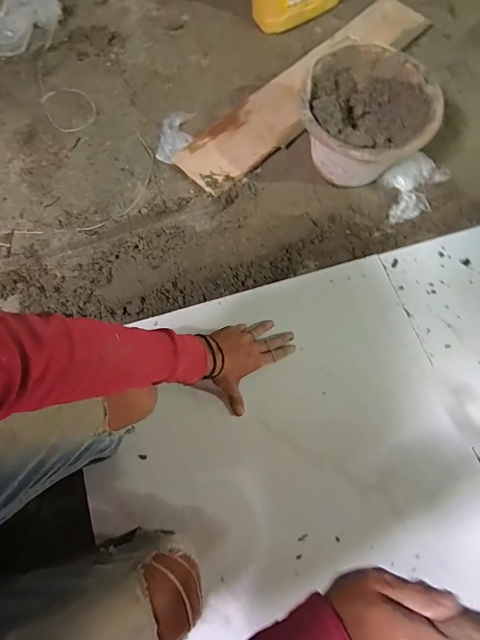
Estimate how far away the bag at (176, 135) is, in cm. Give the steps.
Endpoints: (181, 111), (170, 164)
Actual size ~ 12.4 cm
Apparent size = sqrt((181 - 170)**2 + (164 - 111)**2) = 54 px
Focal length ~ 360 px
Distance from the camera = focal length * actual size / apparent size = 360 * 12.4 / 54 = 82.7 cm
